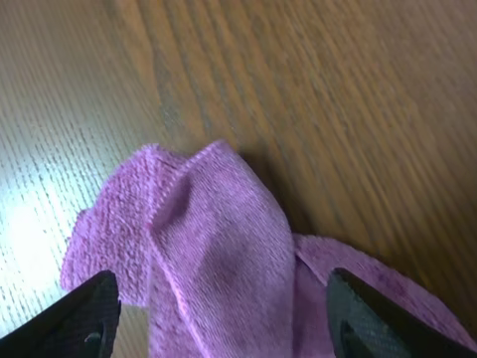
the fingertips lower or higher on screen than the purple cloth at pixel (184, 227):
lower
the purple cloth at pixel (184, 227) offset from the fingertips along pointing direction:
4.5 centimeters
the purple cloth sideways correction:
1.4 centimeters to the left
